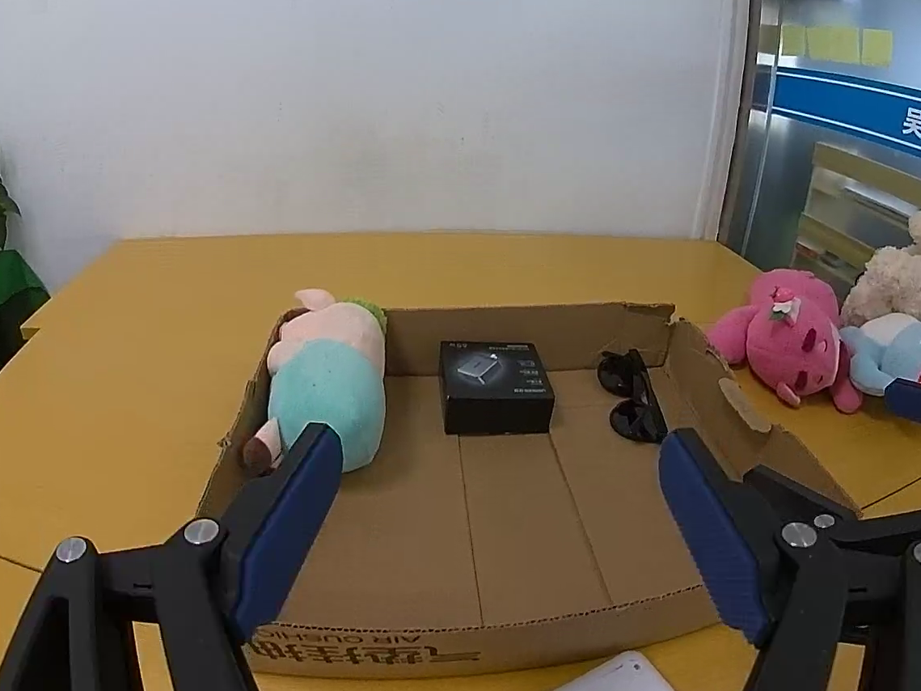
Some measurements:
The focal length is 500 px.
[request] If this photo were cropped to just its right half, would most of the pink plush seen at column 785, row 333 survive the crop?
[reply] yes
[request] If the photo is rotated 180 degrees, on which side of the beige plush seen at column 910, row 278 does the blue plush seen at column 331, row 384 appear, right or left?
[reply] right
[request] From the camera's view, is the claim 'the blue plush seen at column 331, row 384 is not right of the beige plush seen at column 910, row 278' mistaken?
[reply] no
